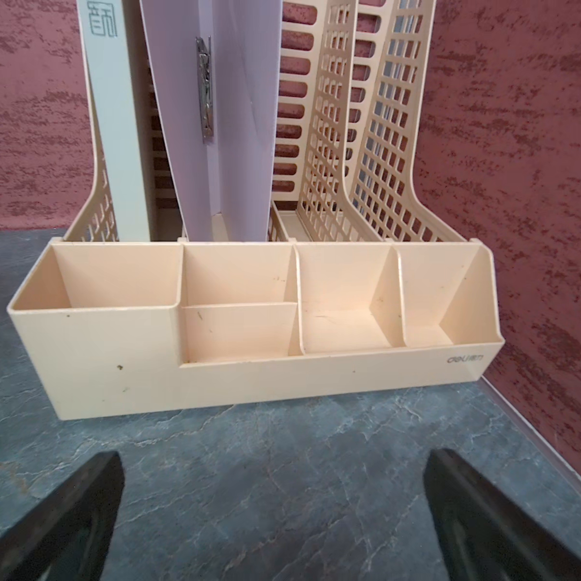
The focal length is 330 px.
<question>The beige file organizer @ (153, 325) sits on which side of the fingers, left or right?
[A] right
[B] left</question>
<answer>[B]</answer>
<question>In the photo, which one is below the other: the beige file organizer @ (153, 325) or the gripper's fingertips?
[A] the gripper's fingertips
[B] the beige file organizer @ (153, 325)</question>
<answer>[A]</answer>
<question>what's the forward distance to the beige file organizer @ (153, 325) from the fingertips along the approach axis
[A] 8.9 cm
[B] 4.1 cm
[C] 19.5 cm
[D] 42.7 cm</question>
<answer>[A]</answer>
